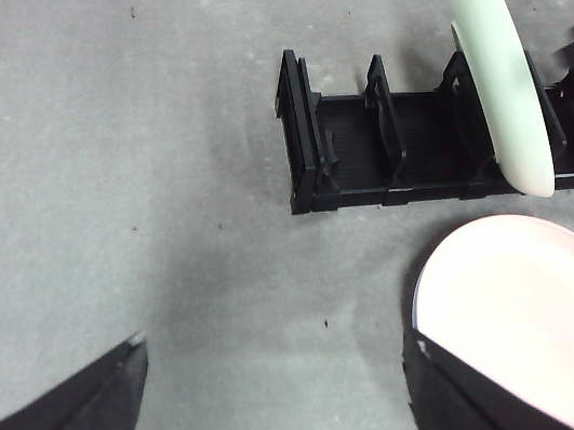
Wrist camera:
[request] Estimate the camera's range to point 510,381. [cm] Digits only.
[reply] 39.2
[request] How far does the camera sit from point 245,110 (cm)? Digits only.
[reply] 48.0
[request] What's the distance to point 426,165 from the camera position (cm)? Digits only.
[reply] 46.1
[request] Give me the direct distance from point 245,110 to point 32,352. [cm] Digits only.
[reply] 28.0
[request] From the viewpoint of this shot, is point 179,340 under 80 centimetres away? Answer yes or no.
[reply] Yes.
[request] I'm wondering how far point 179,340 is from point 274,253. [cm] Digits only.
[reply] 10.6
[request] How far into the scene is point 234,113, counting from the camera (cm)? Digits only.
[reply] 47.7
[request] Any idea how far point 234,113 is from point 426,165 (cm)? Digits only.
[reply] 18.9
